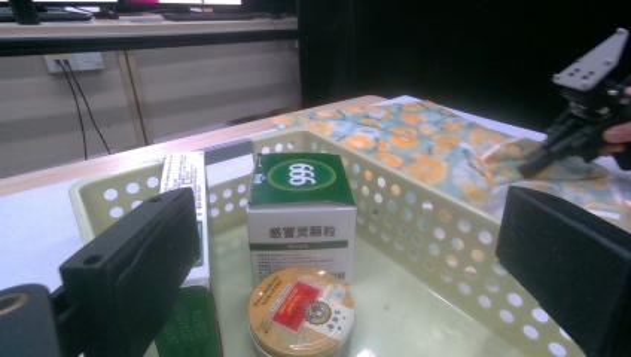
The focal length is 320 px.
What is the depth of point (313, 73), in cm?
154.1
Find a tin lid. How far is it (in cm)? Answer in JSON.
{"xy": [301, 308], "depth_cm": 21.1}
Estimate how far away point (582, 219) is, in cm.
7.2
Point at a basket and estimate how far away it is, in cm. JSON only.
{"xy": [444, 307], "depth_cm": 24.5}
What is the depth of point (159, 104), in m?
1.450
